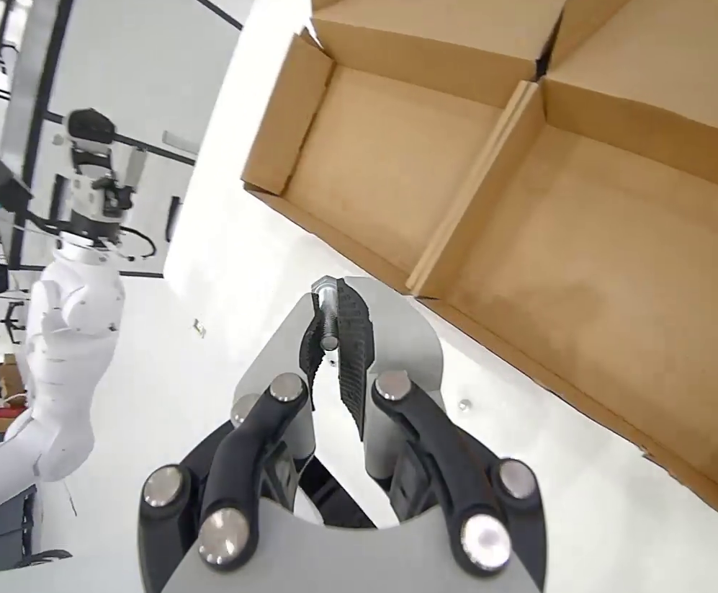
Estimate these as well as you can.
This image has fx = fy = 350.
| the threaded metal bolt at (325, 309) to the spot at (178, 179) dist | 97 cm. |
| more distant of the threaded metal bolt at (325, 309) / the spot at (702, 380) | The spot at (702, 380). |
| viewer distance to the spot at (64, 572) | 37 cm. |
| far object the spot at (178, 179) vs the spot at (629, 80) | The spot at (178, 179). |
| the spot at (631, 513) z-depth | 28 cm. |
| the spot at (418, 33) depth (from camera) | 34 cm. |
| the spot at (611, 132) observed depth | 28 cm. |
